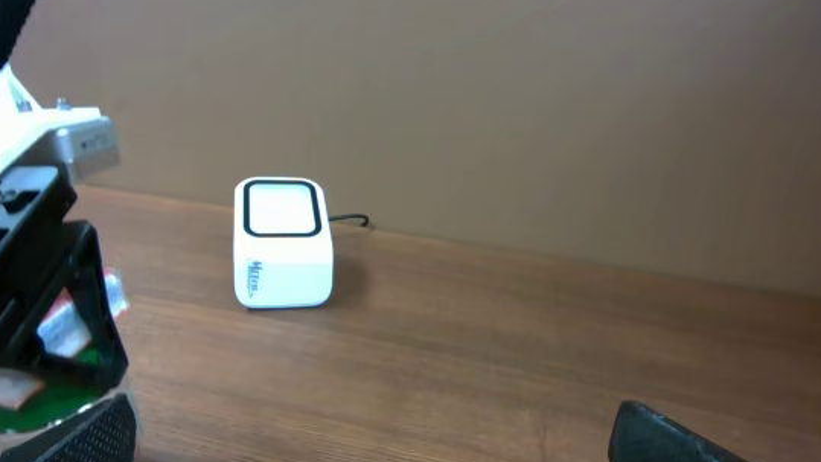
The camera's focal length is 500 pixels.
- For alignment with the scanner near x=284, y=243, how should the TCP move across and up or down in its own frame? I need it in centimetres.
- 8 cm left; 12 cm down
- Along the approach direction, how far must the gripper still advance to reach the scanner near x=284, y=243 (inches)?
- Around 13 in
